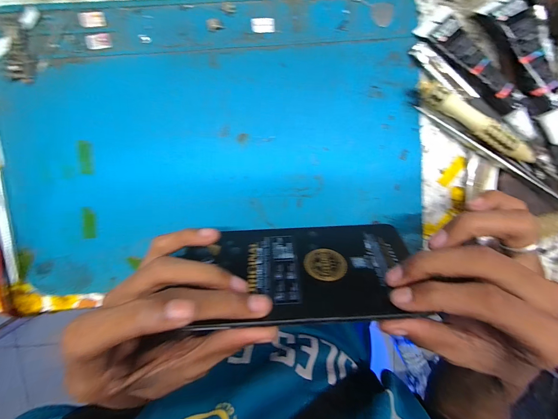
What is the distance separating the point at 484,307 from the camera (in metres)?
0.121

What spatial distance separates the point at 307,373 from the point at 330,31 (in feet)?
1.017

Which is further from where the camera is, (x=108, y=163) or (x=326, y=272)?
(x=108, y=163)

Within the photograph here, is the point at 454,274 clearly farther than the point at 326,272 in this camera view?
No

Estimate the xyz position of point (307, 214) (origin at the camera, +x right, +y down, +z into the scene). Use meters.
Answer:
(0.021, 0.004, 0.197)

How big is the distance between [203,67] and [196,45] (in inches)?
0.55

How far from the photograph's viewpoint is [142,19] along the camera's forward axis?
0.578ft

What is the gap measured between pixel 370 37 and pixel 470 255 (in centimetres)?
15.6

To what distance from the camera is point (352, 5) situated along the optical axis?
181 mm

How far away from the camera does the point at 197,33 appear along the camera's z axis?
17.7cm

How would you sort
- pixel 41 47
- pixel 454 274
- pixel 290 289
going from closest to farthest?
1. pixel 454 274
2. pixel 290 289
3. pixel 41 47

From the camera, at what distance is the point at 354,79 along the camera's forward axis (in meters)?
0.186

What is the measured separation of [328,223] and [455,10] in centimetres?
17.5

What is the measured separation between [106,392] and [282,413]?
0.152m

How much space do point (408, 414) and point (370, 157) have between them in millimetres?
243

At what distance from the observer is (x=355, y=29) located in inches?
7.20

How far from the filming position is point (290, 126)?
0.190 metres

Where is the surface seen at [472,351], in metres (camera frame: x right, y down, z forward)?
(0.113, 0.083, 0.153)

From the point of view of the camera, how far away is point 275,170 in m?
0.195

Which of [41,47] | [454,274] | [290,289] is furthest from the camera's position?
[41,47]

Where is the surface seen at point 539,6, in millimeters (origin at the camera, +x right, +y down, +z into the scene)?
(172, -134, 174)

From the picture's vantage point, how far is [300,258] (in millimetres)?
172
